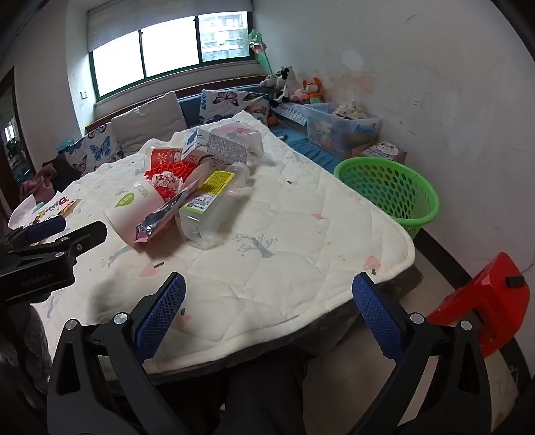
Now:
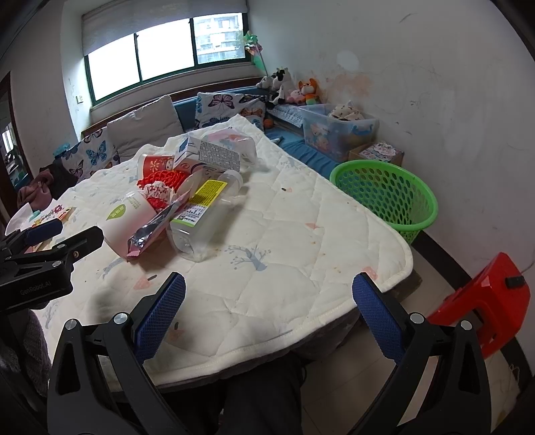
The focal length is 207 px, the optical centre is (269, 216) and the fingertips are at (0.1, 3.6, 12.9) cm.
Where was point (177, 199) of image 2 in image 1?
[186, 187]
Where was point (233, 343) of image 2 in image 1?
[240, 327]
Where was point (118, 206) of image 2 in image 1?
[126, 195]
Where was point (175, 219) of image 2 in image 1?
[184, 206]
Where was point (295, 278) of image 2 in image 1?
[301, 265]
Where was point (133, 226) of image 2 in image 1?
[142, 214]
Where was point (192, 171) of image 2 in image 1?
[199, 163]
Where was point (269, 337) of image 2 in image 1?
[276, 322]
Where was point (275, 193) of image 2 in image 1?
[281, 186]
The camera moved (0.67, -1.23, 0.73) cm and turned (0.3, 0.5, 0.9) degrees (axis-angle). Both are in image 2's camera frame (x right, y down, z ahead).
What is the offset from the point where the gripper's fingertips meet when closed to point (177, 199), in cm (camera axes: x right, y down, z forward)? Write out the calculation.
Same point in image 1: (186, 187)
Lens distortion: small
Corrected for the turn = (186, 187) rotated by (-0.3, -0.5, -0.9) degrees = (184, 189)
Disparity in y = 189 - 199 = -10 px
Pixels from centre = 189 - 216 = -27 px
Depth = (focal length * move down - pixels from centre * move ahead) / disparity = (207 * (-1.23) - (-27) * 0.73) / (-10) = (-254.61 - (-19.71)) / (-10) = -234.9 / (-10) = 23.5 cm
Right of the camera: about -11.3 cm
Down from the camera: about -2.1 cm
Offset = (right, down, depth) - fingertips = (-11.3, -2.1, 23.5) - (0.1, 3.6, 12.9) = (-11.4, -5.7, 10.6) cm
If I closed now, would that point be between the fingertips? no
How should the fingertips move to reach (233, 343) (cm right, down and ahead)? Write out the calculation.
Same point in image 1: (240, 327)
Lens distortion: too large to triangulate
Depth: about 16.6 cm
Right of the camera: about -3.4 cm
Down from the camera: about 12.0 cm
Offset = (right, down, depth) - fingertips = (-3.4, 12.0, 16.6) - (0.1, 3.6, 12.9) = (-3.5, 8.4, 3.7) cm
If I closed now, would that point be between the fingertips? no
